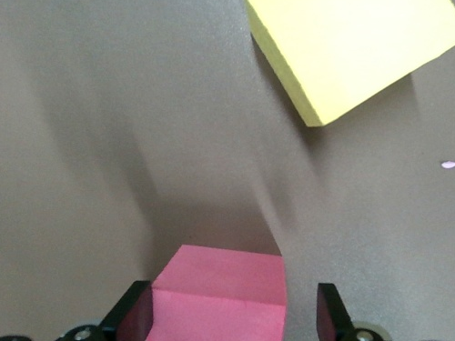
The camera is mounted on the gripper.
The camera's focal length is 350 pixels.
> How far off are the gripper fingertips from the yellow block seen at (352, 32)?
approx 5.0 inches
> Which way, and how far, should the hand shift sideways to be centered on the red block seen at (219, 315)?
Probably 0.2 inches left.
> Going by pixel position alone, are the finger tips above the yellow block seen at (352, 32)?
No.
